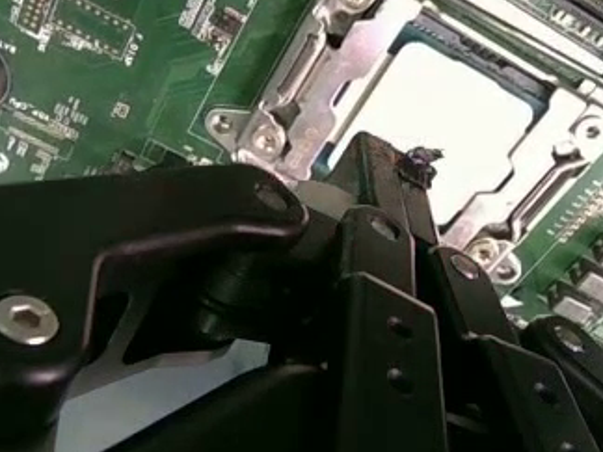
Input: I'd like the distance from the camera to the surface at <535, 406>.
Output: 3.5 inches.
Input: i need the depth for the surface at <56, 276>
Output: 3.1 inches.
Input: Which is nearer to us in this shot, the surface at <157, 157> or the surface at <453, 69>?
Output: The surface at <453, 69>.
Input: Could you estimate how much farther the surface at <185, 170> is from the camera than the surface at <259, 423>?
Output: 1.1 inches.
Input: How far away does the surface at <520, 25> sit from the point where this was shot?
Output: 6.9 inches.
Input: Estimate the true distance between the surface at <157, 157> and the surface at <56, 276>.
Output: 5.3 inches.
